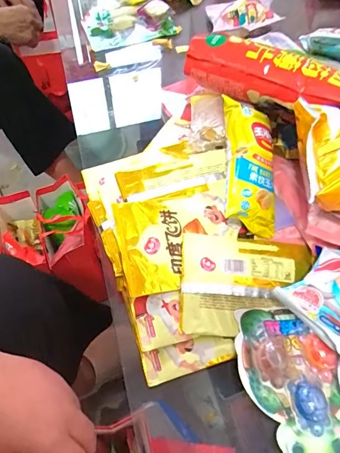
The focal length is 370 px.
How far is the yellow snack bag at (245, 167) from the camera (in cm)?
40.1
